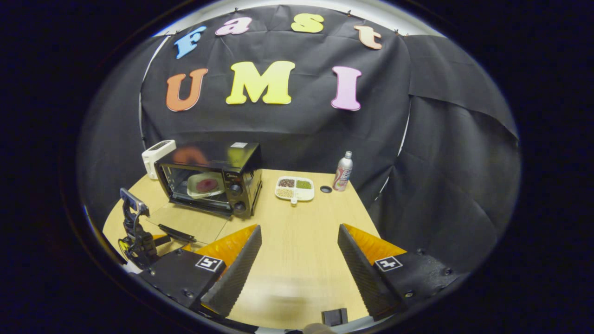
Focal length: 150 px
**Question:** Which has more distance from the camera: the wooden table seen at (297, 241) or the drink bottle seen at (343, 171)?
**Answer:** drink bottle

**Question:** camera distance: the small dark cap seen at (326, 189) less than point (224, 209)? Write 1 for yes and 0 for no.
**Answer:** 0

**Question:** How far from the camera would you say point (355, 215) is, in centimetres? No need to be exact.
**Answer:** 50

